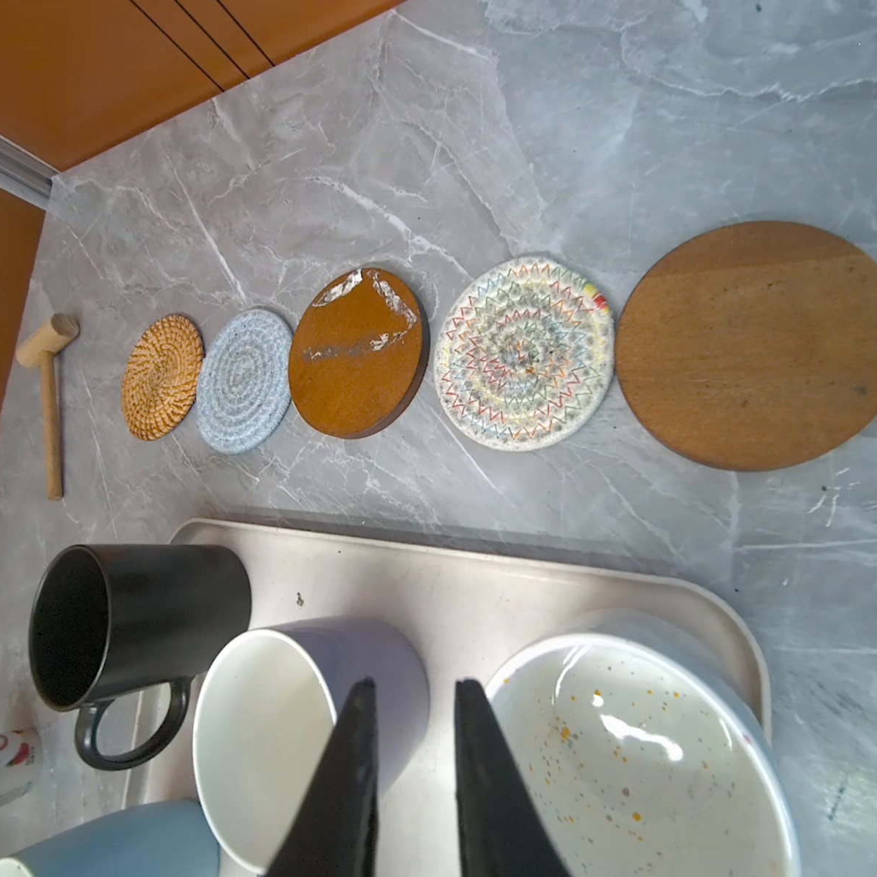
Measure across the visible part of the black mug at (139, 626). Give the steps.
Actual size ~ 12.8 cm
Edges: (139, 545), (139, 764)
Size in the image = 764 - 545 = 219 px
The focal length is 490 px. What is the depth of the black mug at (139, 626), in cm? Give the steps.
Distance = focal length * actual size / size in the image = 490 * 12.8 / 219 = 28.6 cm
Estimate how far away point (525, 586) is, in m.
0.254
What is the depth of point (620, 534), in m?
0.241
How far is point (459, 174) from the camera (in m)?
0.329
